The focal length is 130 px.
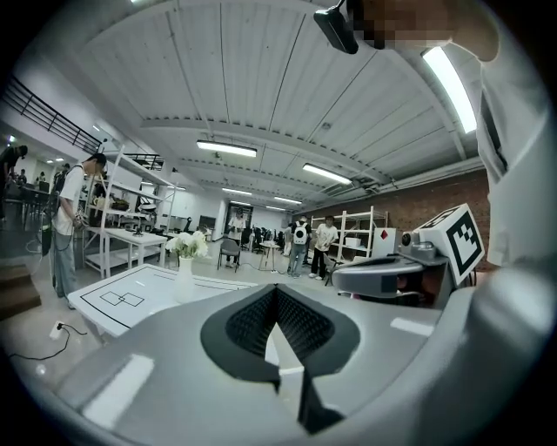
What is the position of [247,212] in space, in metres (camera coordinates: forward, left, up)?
(5.019, 1.051, 0.257)

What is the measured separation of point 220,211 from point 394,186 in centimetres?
562.0

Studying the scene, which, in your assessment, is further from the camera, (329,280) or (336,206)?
(336,206)

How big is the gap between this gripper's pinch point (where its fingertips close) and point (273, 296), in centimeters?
1.8

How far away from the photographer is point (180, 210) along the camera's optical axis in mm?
4669

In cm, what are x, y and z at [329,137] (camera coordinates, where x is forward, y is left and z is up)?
(209.3, -101.7, 153.1)

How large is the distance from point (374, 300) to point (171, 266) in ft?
11.36

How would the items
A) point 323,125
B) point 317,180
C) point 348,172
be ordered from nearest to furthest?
point 323,125 → point 348,172 → point 317,180

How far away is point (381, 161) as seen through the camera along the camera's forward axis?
2.31m

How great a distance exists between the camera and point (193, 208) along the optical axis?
15.678ft

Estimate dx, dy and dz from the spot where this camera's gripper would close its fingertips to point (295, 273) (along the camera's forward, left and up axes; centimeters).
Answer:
(330.1, -56.4, -144.1)

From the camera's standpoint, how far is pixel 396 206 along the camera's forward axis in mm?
2576

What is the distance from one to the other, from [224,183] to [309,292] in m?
5.46

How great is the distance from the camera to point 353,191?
3.58 meters

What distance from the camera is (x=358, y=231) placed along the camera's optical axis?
3.00m

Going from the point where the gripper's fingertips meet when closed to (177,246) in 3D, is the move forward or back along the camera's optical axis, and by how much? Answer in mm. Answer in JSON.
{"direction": "forward", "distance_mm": 355}

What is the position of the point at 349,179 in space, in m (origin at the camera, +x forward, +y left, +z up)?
(2.769, -1.761, 0.936)

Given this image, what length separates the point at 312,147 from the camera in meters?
2.35

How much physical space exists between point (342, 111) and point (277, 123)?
1.08m

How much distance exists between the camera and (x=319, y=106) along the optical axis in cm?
148.8

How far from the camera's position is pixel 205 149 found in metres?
2.96

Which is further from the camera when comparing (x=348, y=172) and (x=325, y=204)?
(x=325, y=204)

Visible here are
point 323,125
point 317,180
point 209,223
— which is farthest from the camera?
point 209,223

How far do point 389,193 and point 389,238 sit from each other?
1.46 m

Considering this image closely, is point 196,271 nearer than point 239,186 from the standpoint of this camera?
Yes

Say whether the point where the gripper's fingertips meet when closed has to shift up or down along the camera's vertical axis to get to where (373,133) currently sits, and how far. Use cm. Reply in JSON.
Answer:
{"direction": "up", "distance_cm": 151.5}

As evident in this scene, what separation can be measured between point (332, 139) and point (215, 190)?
14.701 ft
